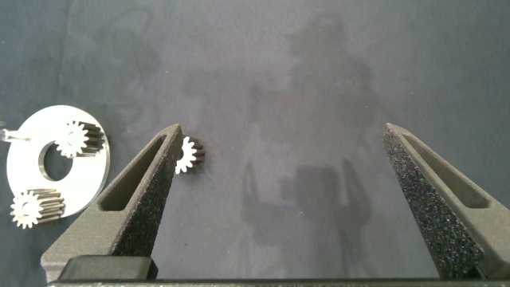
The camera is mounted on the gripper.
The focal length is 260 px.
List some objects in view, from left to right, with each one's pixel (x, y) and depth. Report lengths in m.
- small metal gear: [31, 207]; 0.283 m
- small metal gear: [78, 139]; 0.281 m
- small metal gear: [193, 153]; 0.270 m

